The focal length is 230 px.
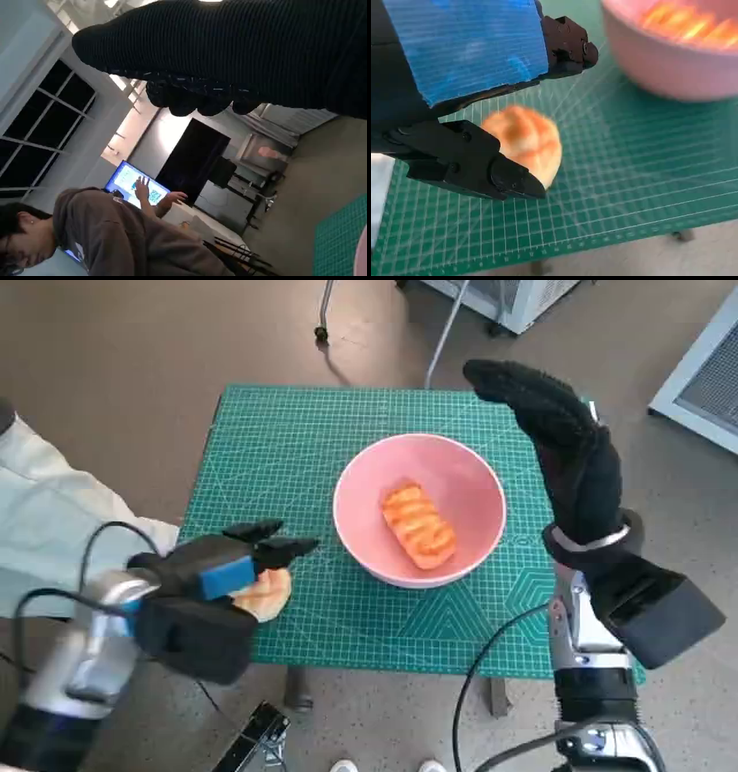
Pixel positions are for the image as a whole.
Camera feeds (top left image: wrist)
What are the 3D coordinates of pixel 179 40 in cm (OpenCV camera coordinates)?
(-0.1, -2.9, 6.9)

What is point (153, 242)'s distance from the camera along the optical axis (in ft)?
2.251

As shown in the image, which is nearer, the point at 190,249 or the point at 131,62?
the point at 131,62

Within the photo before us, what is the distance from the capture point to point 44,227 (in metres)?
0.746

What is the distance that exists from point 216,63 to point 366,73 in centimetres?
3.6

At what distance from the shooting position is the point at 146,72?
8.0cm

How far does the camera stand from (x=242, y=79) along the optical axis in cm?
6.6

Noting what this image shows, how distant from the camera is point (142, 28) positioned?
2.93 inches

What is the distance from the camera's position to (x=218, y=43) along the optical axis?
0.065 m

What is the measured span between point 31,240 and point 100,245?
1.007ft

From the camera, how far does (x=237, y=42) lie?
2.49 inches

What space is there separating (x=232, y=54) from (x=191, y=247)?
72.9 centimetres

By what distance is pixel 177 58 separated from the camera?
71 millimetres

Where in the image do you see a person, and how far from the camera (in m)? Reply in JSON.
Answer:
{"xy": [98, 235], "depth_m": 0.593}

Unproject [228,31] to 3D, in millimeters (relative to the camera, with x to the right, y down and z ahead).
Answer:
(13, -29, 63)

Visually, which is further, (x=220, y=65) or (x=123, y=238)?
(x=123, y=238)

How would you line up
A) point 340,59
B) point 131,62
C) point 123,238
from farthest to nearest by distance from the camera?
point 123,238 → point 131,62 → point 340,59

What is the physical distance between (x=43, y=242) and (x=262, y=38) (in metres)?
0.887
